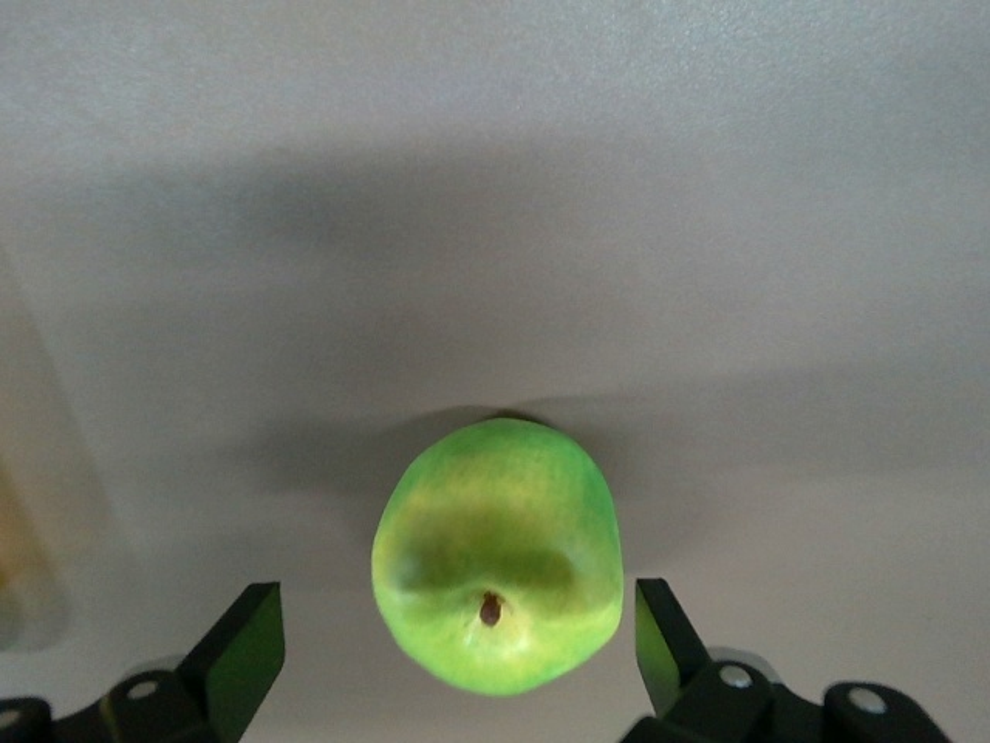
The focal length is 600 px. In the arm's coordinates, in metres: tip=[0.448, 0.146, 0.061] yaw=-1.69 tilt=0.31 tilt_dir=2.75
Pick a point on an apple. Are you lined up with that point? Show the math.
Apple: at (495, 576)
Going straight down, the gripper lands at: (460, 585)
Error right in the picture ~ 0.010 m
Error up in the picture ~ 0.003 m
Picture right, in the arm's axes = (cos(yaw), sin(yaw)) = (cos(-1.69), sin(-1.69)) = (-0.119, -0.993)
Picture up, in the arm's axes = (-sin(yaw), cos(yaw)) = (0.993, -0.119)
Move = error right * picture right + error up * picture up = 0.010 * (-0.119, -0.993) + 0.003 * (0.993, -0.119) = (0.002, -0.010) m
Target = tip + move = (0.448, 0.146) + (0.002, -0.010) = (0.450, 0.136) m
Distance to move = sqrt(0.002**2 + (-0.010)**2) = 0.010 m
Lined up (within 0.02 m)? 0.010 < 0.02, so yes
